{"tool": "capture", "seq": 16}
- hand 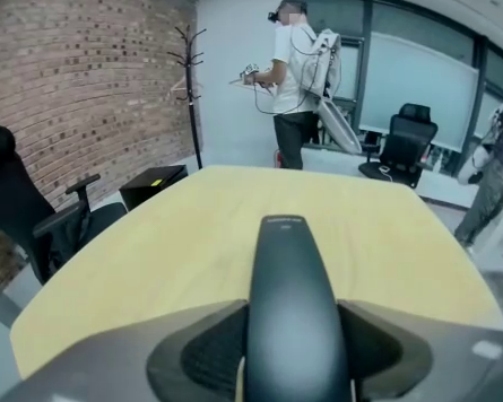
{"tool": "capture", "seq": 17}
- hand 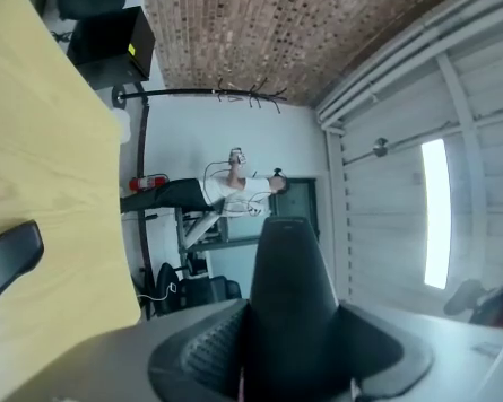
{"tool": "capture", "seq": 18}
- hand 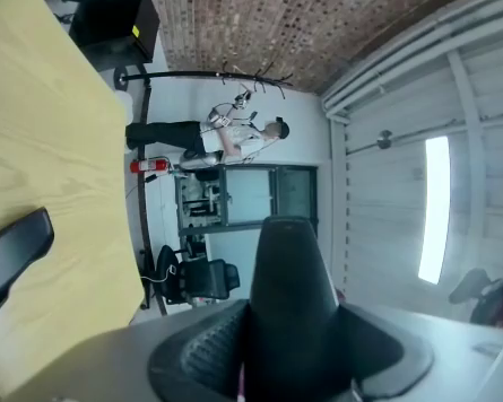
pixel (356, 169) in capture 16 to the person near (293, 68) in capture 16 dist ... 1.6 m
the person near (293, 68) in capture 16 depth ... 1.0 m
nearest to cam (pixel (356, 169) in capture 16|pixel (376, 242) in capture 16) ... Pixel (376, 242) in capture 16
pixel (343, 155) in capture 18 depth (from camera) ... 2.4 m
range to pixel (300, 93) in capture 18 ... 2.4 m
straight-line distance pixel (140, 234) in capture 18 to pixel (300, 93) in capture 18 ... 3.0 m
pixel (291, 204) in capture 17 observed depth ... 2.7 m
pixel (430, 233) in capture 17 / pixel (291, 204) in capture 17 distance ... 2.0 m
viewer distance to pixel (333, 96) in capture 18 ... 2.1 m
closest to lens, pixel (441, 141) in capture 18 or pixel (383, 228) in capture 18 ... Pixel (441, 141) in capture 18
